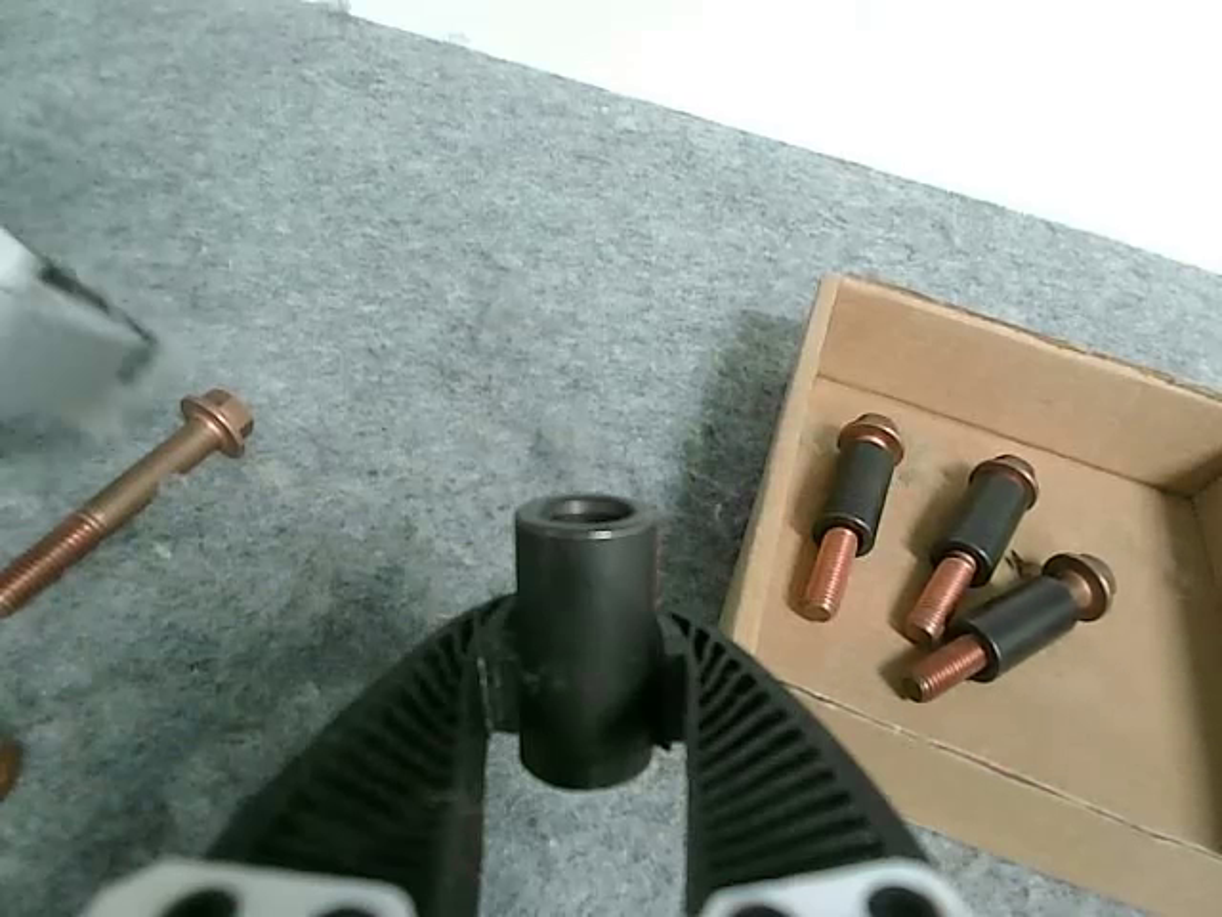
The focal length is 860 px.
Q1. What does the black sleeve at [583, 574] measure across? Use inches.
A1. 0.9 inches

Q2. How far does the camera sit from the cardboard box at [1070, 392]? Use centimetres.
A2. 27.9 centimetres

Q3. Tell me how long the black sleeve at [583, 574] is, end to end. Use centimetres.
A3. 3.9 centimetres

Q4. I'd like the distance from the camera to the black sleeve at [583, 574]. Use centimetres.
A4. 10.7 centimetres

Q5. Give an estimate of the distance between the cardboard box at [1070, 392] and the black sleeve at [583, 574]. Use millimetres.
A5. 229 millimetres

